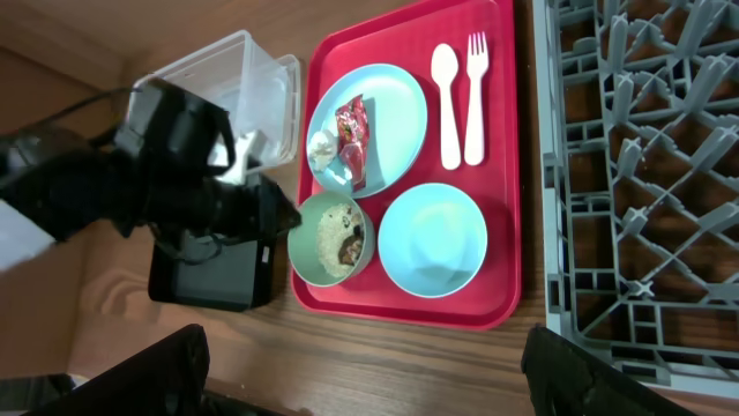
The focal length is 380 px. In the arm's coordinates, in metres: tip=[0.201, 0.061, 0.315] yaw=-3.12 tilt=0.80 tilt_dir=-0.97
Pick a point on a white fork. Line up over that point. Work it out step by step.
White fork: pixel (476, 44)
Spot straight below the gripper: (528, 306)
Error right in the image ≈ -0.031 m
Error up in the image ≈ 0.300 m
Image right, in the arm's axes = (cos(yaw), sin(yaw)) = (cos(-3.12), sin(-3.12)) = (-1.000, -0.022)
Image up, in the arm's axes = (-sin(yaw), cos(yaw)) = (0.022, -1.000)
Move = error right × image right + error up × image up = -0.031 × (-1.000, -0.022) + 0.300 × (0.022, -1.000) = (0.038, -0.299) m
Goal = tip + move = (0.201, 0.061) + (0.038, -0.299) = (0.239, -0.238) m
Distance to move = √(0.038² + (-0.299)²) = 0.301 m
Lined up already (within 0.02 m)? 0.301 ≥ 0.02, so no
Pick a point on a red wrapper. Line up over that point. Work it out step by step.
Red wrapper: pixel (352, 125)
Spot straight below the gripper: (528, 306)
Error right in the image ≈ -0.203 m
Error up in the image ≈ 0.235 m
Image right, in the arm's axes = (cos(yaw), sin(yaw)) = (cos(-3.12), sin(-3.12)) = (-1.000, -0.022)
Image up, in the arm's axes = (-sin(yaw), cos(yaw)) = (0.022, -1.000)
Move = error right × image right + error up × image up = -0.203 × (-1.000, -0.022) + 0.235 × (0.022, -1.000) = (0.208, -0.231) m
Goal = tip + move = (0.201, 0.061) + (0.208, -0.231) = (0.409, -0.170) m
Distance to move = √(0.208² + (-0.231)²) = 0.311 m
Lined up already (within 0.02 m)? 0.311 ≥ 0.02, so no
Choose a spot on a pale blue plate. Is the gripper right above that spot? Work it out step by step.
Pale blue plate: pixel (432, 242)
Spot straight below the gripper: (528, 306)
Error right in the image ≈ -0.098 m
Error up in the image ≈ 0.070 m
Image right, in the arm's axes = (cos(yaw), sin(yaw)) = (cos(-3.12), sin(-3.12)) = (-1.000, -0.022)
Image up, in the arm's axes = (-sin(yaw), cos(yaw)) = (0.022, -1.000)
Move = error right × image right + error up × image up = -0.098 × (-1.000, -0.022) + 0.070 × (0.022, -1.000) = (0.100, -0.068) m
Goal = tip + move = (0.201, 0.061) + (0.100, -0.068) = (0.301, -0.007) m
Distance to move = √(0.100² + (-0.068)²) = 0.121 m
Lined up (within 0.02 m)? 0.121 ≥ 0.02, so no
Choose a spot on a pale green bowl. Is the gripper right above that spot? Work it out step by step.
Pale green bowl: pixel (308, 267)
Spot straight below the gripper: (528, 306)
Error right in the image ≈ -0.266 m
Error up in the image ≈ 0.045 m
Image right, in the arm's axes = (cos(yaw), sin(yaw)) = (cos(-3.12), sin(-3.12)) = (-1.000, -0.022)
Image up, in the arm's axes = (-sin(yaw), cos(yaw)) = (0.022, -1.000)
Move = error right × image right + error up × image up = -0.266 × (-1.000, -0.022) + 0.045 × (0.022, -1.000) = (0.267, -0.039) m
Goal = tip + move = (0.201, 0.061) + (0.267, -0.039) = (0.468, 0.022) m
Distance to move = √(0.267² + (-0.039)²) = 0.270 m
Lined up (within 0.02 m)? 0.270 ≥ 0.02, so no
